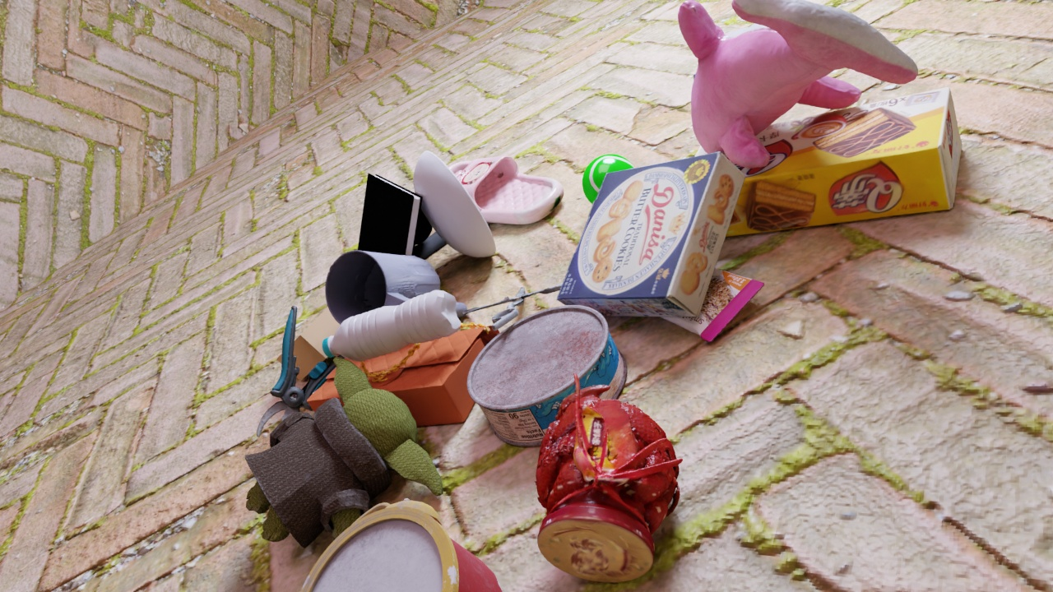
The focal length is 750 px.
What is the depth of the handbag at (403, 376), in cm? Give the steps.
Edges: (312, 394), (491, 339)
Actual size ≈ 18.6 cm
Size in pixels = √((491 − 312)² + (394 − 339)²) = 187 px
Distance from the camera = focal length × actual size ÷ size in pixels = 750 × 18.6 ÷ 187 = 74.6 cm
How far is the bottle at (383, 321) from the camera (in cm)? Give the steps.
Edges: (323, 349), (460, 306)
Actual size ≈ 13.5 cm
Size in pixels = √((460 − 323)² + (349 − 306)²) = 144 px
Distance from the camera = focal length × actual size ÷ size in pixels = 750 × 13.5 ÷ 144 = 70.3 cm
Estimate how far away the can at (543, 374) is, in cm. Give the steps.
Edges: (474, 402), (606, 321)
Actual size ≈ 13.2 cm
Size in pixels = √((606 − 474)² + (402 − 321)²) = 155 px
Distance from the camera = focal length × actual size ÷ size in pixels = 750 × 13.2 ÷ 155 = 63.9 cm
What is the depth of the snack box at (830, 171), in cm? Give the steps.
Edges: (742, 172), (961, 146)
Actual size ≈ 20.5 cm
Size in pixels = √((961 − 742)² + (172 − 146)²) = 221 px
Distance from the camera = focal length × actual size ÷ size in pixels = 750 × 20.5 ÷ 221 = 69.6 cm
